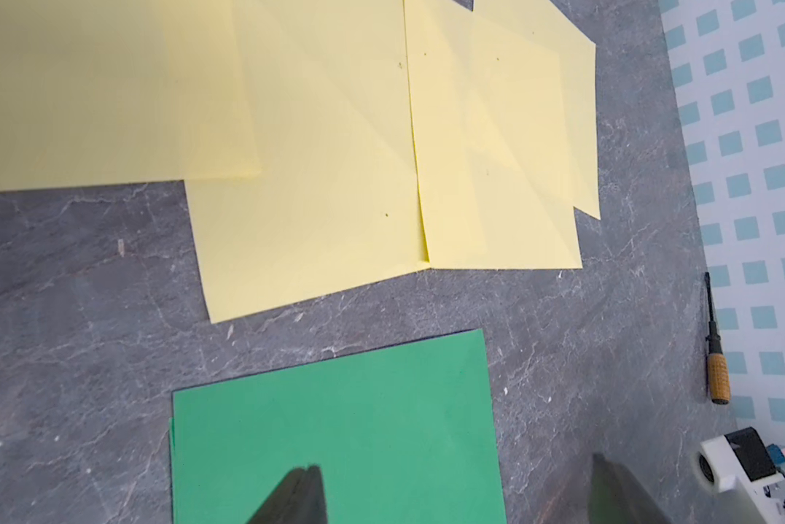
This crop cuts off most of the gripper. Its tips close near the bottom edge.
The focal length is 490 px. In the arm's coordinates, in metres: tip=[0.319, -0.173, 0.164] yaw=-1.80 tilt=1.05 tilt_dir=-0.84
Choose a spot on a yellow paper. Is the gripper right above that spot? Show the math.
Yellow paper: at (309, 230)
Spot straight below the gripper: (188, 446)
Error right in the image ≈ 0.042 m
Error up in the image ≈ 0.093 m
Image right, in the arm's axes = (cos(yaw), sin(yaw)) = (cos(-1.80), sin(-1.80)) = (-0.227, -0.974)
Image up, in the arm's axes = (-sin(yaw), cos(yaw)) = (0.974, -0.227)
Move = error right * image right + error up * image up = 0.042 * (-0.227, -0.974) + 0.093 * (0.974, -0.227) = (0.081, -0.062) m
Goal = tip + move = (0.319, -0.173) + (0.081, -0.062) = (0.400, -0.235) m
Length of the move = sqrt(0.081^2 + (-0.062)^2) = 0.102 m
Lined up (within 0.02 m)? 0.102 >= 0.02, so no
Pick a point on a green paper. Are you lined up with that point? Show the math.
Green paper: at (382, 415)
Spot straight below the gripper: (188, 446)
Error right in the image ≈ 0.095 m
Error up in the image ≈ 0.009 m
Image right, in the arm's axes = (cos(yaw), sin(yaw)) = (cos(-1.80), sin(-1.80)) = (-0.227, -0.974)
Image up, in the arm's axes = (-sin(yaw), cos(yaw)) = (0.974, -0.227)
Move = error right * image right + error up * image up = 0.095 * (-0.227, -0.974) + 0.009 * (0.974, -0.227) = (-0.013, -0.095) m
Goal = tip + move = (0.319, -0.173) + (-0.013, -0.095) = (0.306, -0.268) m
Length of the move = sqrt((-0.013)^2 + (-0.095)^2) = 0.096 m
Lined up (within 0.02 m)? 0.096 >= 0.02, so no
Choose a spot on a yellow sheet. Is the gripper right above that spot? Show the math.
Yellow sheet: at (484, 81)
Spot straight below the gripper: (188, 446)
Error right in the image ≈ 0.175 m
Error up in the image ≈ 0.235 m
Image right, in the arm's axes = (cos(yaw), sin(yaw)) = (cos(-1.80), sin(-1.80)) = (-0.227, -0.974)
Image up, in the arm's axes = (-sin(yaw), cos(yaw)) = (0.974, -0.227)
Move = error right * image right + error up * image up = 0.175 * (-0.227, -0.974) + 0.235 * (0.974, -0.227) = (0.189, -0.224) m
Goal = tip + move = (0.319, -0.173) + (0.189, -0.224) = (0.508, -0.397) m
Length of the move = sqrt(0.189^2 + (-0.224)^2) = 0.293 m
Lined up (within 0.02 m)? 0.293 >= 0.02, so no
